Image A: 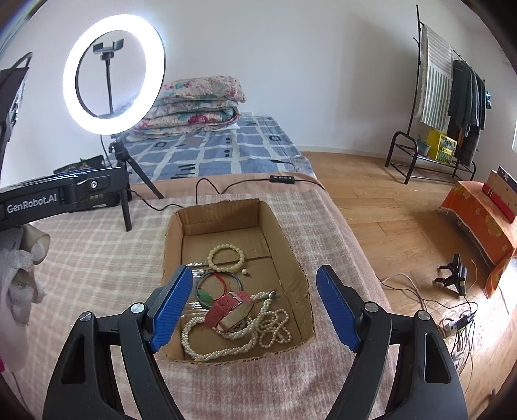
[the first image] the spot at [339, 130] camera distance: 153.7cm.
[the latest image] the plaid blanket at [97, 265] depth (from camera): 29.7cm.
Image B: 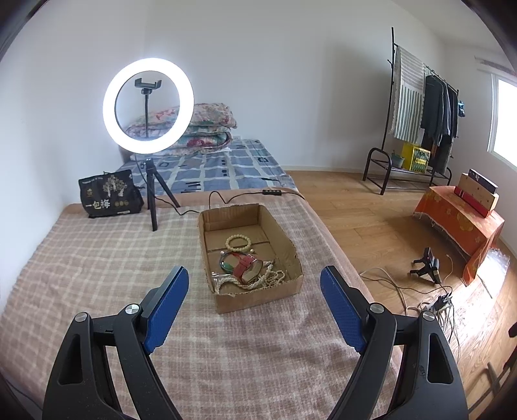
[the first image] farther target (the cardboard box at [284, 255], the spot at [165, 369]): The cardboard box at [284, 255].
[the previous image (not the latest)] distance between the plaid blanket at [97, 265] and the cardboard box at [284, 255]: 36.1cm.
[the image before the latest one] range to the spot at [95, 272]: 28.3cm.
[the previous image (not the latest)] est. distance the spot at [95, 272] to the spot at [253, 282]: 30.8cm.
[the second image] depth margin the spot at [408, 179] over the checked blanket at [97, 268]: 155.1cm.
